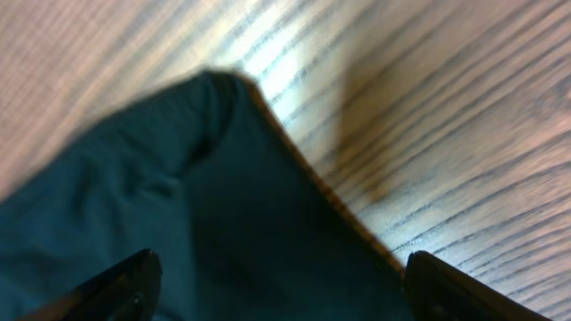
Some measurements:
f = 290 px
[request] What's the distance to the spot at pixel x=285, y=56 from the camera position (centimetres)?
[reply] 10.8 cm.
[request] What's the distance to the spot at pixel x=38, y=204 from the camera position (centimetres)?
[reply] 14.2 cm.
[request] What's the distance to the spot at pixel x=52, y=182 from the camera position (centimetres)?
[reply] 13.6 cm.
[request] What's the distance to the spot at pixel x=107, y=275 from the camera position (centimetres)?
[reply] 7.2 cm.
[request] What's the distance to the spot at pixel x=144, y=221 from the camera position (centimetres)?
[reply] 13.6 cm.
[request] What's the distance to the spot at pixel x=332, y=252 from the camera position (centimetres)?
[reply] 12.7 cm.
